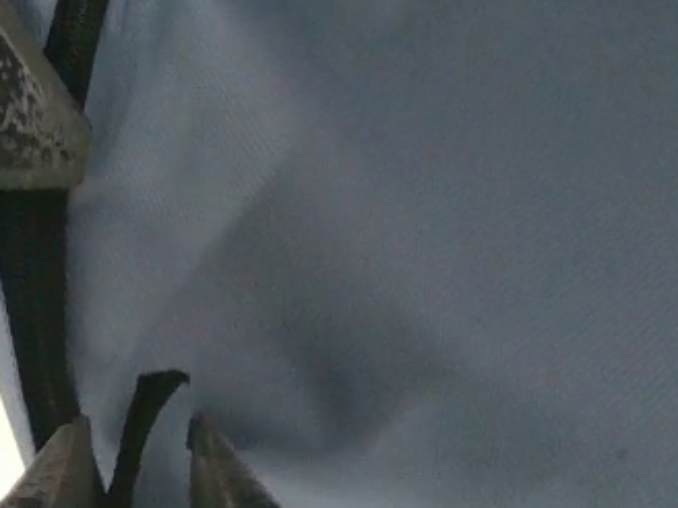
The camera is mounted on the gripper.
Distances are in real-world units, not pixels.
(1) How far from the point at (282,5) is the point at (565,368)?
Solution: That's roughly 0.09 meters.
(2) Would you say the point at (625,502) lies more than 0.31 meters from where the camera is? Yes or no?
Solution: No
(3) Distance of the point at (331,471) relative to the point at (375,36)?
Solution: About 0.09 meters apart.
